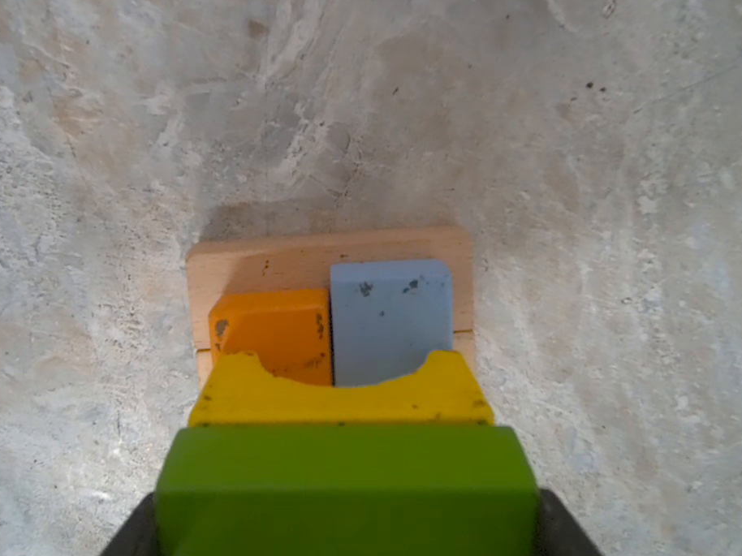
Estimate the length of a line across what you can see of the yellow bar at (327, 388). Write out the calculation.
Actual size ≈ 5.6 cm
Opposite edges: (203, 389), (479, 387)
Size in the image = √((479 − 203)² + (389 − 387)²) = 276 px
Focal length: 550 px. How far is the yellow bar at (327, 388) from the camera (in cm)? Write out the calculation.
Depth = focal length × actual size ÷ size in the image = 550 × 5.6 ÷ 276 = 11.2 cm
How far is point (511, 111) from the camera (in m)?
0.153
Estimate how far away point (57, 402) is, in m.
0.161
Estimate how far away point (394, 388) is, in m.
0.112
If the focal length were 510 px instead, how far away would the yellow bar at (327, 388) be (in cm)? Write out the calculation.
Depth = focal length × actual size ÷ size in the image = 510 × 5.6 ÷ 276 = 10.3 cm
